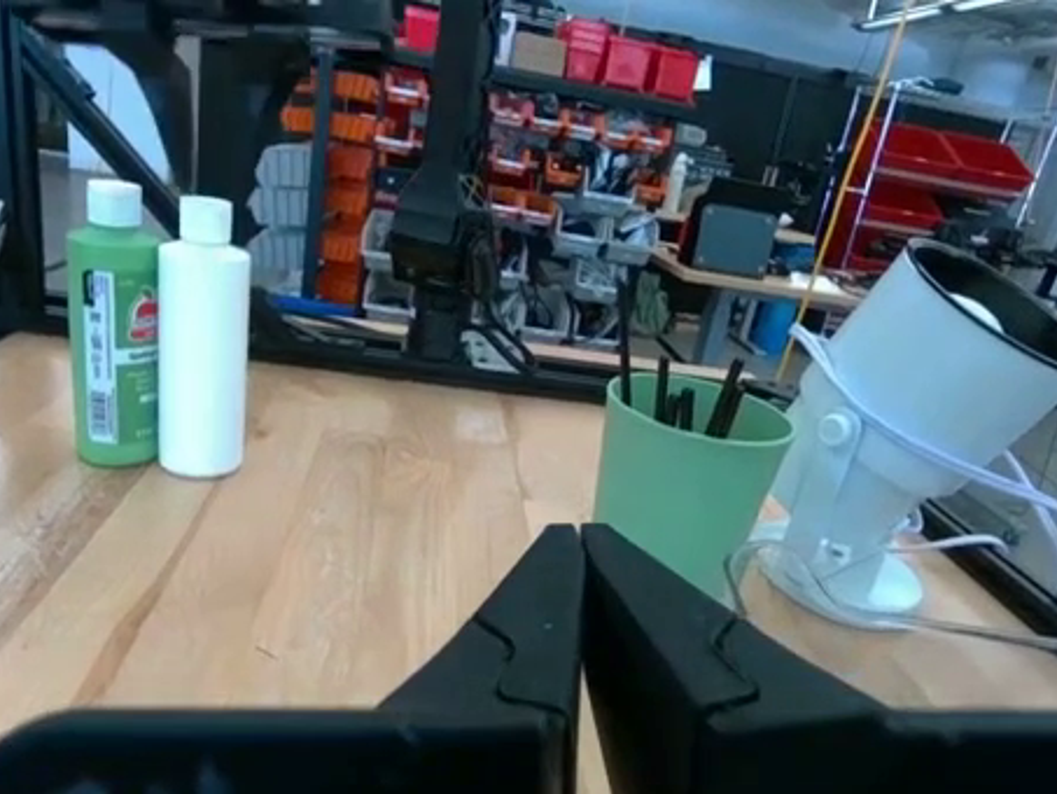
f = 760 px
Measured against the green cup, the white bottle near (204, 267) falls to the left in the image.
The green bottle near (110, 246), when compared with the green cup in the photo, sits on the left.
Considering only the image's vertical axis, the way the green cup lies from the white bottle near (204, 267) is down.
